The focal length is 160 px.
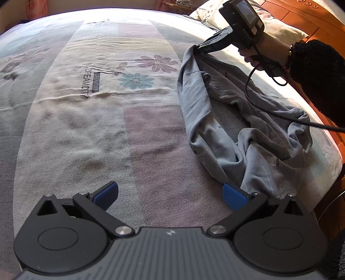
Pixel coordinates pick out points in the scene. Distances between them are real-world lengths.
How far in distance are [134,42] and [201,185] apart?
0.462 metres

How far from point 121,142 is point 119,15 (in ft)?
2.909

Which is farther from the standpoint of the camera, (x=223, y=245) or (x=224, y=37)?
(x=224, y=37)

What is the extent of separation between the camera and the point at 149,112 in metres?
0.257

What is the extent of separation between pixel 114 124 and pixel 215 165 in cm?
15.3

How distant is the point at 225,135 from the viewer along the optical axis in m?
0.214

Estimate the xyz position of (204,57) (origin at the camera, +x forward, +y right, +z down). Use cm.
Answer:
(35.2, 8.4, -22.0)

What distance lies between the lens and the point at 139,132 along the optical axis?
8.96 inches

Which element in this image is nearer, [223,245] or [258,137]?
[223,245]

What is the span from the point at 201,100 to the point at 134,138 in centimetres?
11.9

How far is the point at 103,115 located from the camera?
0.751 ft

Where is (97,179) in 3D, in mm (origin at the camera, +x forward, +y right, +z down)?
(174, -86, 40)

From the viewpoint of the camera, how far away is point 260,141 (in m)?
0.236

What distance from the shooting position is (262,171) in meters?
0.185

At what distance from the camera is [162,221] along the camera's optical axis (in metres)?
0.165

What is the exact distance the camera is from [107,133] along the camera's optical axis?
0.694 feet

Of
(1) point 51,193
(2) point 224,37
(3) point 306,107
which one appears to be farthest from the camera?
(3) point 306,107
